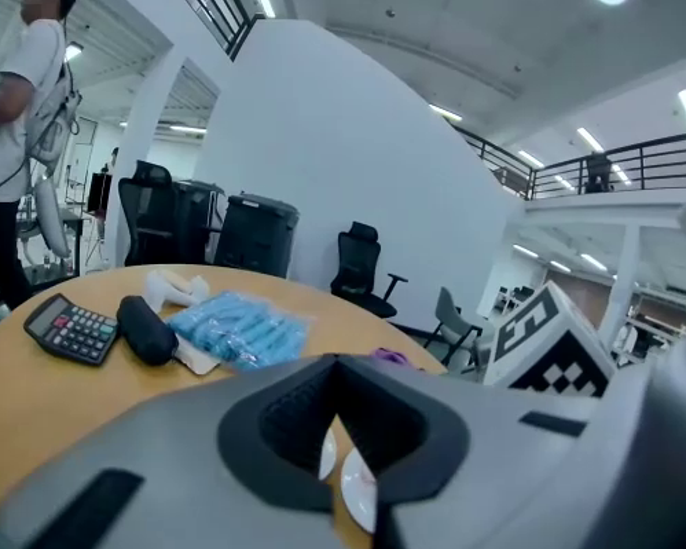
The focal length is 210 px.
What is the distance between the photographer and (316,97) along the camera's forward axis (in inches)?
70.77

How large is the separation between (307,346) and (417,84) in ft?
18.64

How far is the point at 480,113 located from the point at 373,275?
4952 millimetres

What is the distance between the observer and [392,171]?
80.07 inches

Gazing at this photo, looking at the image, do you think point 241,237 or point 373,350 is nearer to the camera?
point 373,350

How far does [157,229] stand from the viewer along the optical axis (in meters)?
1.20

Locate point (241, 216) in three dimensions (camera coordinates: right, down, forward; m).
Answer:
(-0.787, -0.437, 1.455)

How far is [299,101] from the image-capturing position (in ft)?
5.91

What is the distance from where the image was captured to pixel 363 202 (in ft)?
6.89

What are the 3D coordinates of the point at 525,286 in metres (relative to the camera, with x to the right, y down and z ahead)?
(5.347, 0.480, 4.984)

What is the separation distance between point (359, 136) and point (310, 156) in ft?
1.89

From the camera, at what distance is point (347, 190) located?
2.06m

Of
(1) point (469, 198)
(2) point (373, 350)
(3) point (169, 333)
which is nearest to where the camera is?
(3) point (169, 333)

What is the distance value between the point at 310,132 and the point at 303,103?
375mm

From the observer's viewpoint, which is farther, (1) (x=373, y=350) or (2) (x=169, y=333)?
(1) (x=373, y=350)

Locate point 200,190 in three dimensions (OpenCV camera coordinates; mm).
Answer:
(-1243, -707, 1483)

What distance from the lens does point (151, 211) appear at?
112.2 cm

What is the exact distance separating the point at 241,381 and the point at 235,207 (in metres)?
1.68

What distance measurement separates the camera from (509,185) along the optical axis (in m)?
3.19

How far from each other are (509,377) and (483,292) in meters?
2.91

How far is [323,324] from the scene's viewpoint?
0.58 metres

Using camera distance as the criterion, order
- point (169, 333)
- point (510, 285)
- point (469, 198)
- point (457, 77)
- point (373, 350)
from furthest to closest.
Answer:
1. point (510, 285)
2. point (457, 77)
3. point (469, 198)
4. point (373, 350)
5. point (169, 333)

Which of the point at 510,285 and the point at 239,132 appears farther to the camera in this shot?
the point at 510,285
